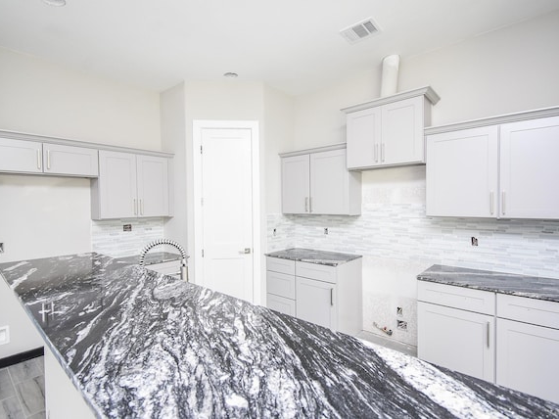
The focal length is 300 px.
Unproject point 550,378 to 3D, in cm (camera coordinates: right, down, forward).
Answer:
(178, 111, 194)

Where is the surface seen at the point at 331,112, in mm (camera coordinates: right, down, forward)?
(664, -1241, 3812)

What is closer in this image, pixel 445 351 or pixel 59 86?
pixel 445 351

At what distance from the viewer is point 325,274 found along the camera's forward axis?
3.16m

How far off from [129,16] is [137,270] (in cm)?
203

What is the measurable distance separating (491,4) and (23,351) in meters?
5.16

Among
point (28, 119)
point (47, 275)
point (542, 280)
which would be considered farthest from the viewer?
point (28, 119)

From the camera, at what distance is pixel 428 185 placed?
268 centimetres

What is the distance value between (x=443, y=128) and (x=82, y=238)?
3.82 meters

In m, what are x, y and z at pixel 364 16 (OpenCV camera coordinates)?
(0.70, -1.58, 2.44)

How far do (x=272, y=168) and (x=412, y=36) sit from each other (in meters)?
2.01

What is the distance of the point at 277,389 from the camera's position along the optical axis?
0.70 m

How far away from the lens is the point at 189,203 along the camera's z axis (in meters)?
3.59

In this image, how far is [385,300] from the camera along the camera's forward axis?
3.31 metres

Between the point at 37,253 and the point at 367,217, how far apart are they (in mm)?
3492

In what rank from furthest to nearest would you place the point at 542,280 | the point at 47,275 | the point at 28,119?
the point at 28,119 > the point at 542,280 > the point at 47,275

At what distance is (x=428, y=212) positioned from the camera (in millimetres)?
2684

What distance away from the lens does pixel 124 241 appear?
3.65 m

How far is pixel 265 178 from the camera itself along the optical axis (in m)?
3.72

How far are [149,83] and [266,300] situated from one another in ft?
9.97

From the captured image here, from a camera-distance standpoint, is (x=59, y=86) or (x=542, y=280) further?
(x=59, y=86)

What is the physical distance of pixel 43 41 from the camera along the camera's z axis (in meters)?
2.79

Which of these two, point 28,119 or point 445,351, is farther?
point 28,119
